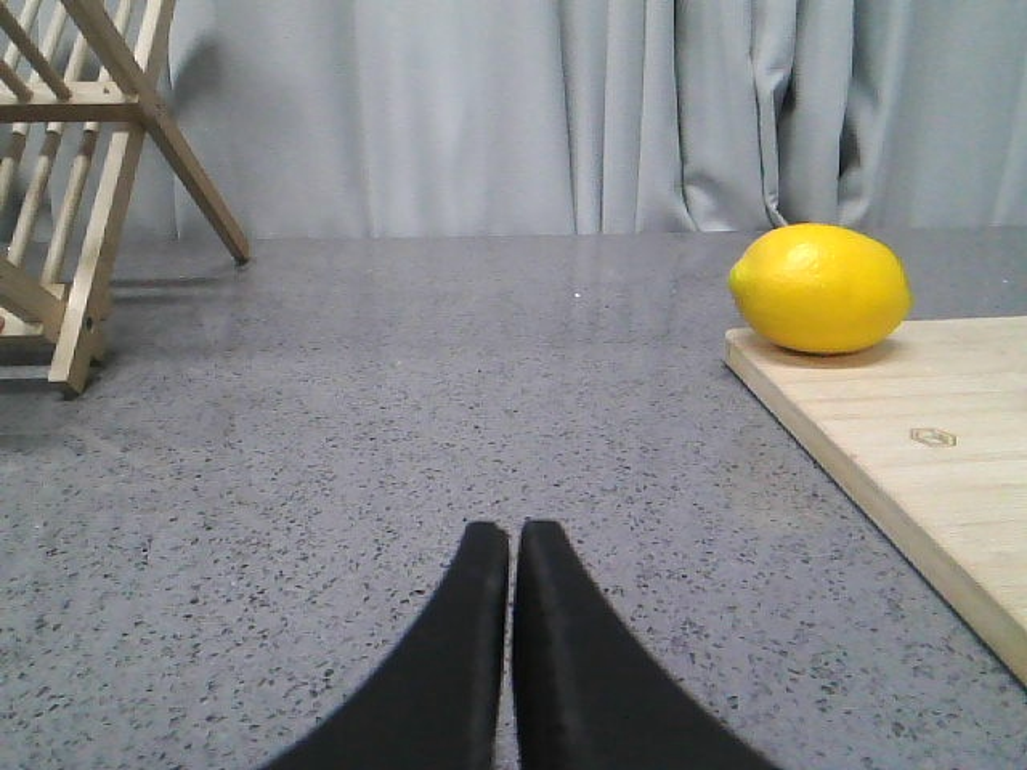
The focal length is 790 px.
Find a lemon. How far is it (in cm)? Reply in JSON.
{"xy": [819, 286], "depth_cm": 37.0}
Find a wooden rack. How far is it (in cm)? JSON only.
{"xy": [81, 177], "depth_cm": 48.1}
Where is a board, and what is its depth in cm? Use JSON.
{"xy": [921, 466], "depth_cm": 30.0}
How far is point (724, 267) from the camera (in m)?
0.637
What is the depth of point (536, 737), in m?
0.083
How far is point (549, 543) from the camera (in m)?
0.106
